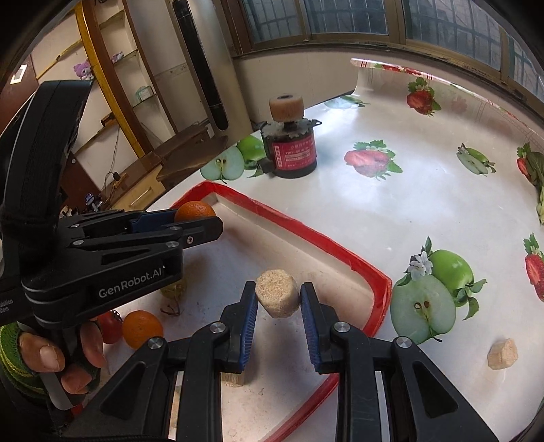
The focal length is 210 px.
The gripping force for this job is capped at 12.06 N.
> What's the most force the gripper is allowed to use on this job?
12.06 N
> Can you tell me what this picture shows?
A black two-fingered gripper reaches over a red-rimmed tray with a few small items in it, set on a white tablecloth printed with apples and strawberries, with a small dark bottle nearby and windows behind.
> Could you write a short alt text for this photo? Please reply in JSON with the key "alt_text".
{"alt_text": "A black gripper over a red-rimmed tray of small items on a fruit-print tablecloth near a window"}
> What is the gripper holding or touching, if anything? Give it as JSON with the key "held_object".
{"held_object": "a small rounded tan chunk between the two fingertips"}
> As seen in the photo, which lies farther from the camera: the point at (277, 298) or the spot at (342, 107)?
spot at (342, 107)
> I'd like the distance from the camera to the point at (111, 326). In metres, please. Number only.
0.132
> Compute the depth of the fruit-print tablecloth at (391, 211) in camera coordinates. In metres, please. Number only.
0.179
